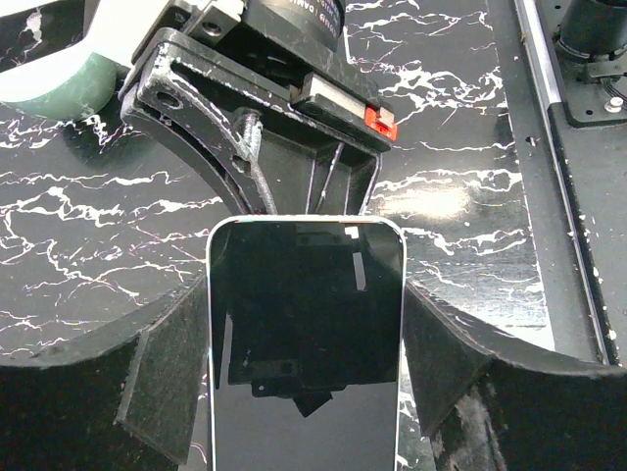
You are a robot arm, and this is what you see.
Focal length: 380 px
whats closer to the camera pixel (x=597, y=452) or pixel (x=566, y=115)
Answer:
Pixel (x=597, y=452).
delta depth pixel (x=538, y=156) vs pixel (x=196, y=42)?
Answer:
24.3 centimeters.
Between pixel (x=22, y=53) and pixel (x=27, y=207), which is at greater depth?
Answer:
Pixel (x=27, y=207).
